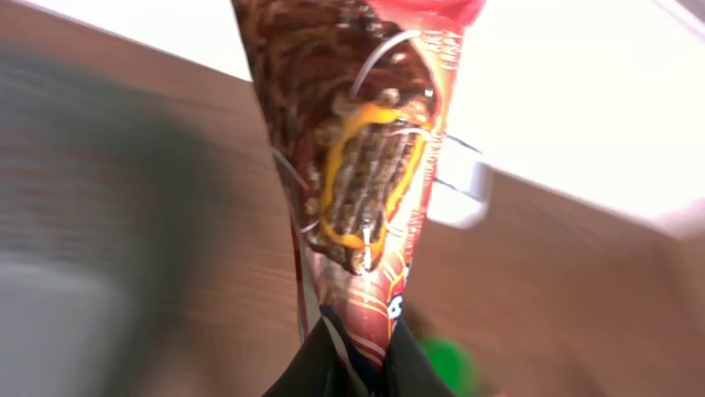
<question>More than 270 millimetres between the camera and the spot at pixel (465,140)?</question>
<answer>yep</answer>
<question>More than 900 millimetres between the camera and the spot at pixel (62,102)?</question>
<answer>nope</answer>
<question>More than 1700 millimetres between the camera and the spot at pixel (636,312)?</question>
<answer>nope</answer>
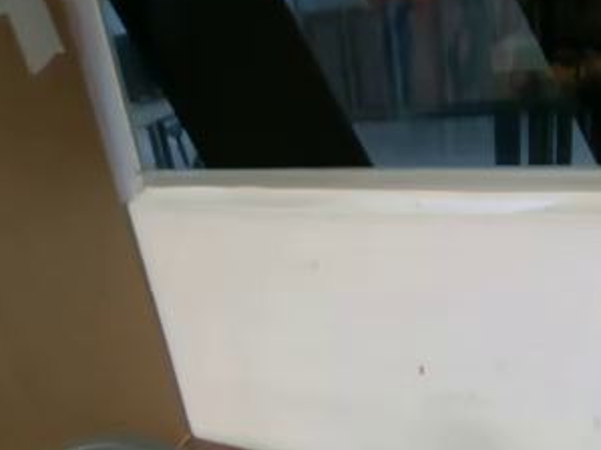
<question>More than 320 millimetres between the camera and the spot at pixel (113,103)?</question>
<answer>yep</answer>
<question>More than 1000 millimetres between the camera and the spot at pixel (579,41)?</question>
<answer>nope</answer>
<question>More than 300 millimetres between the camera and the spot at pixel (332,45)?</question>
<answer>yep</answer>
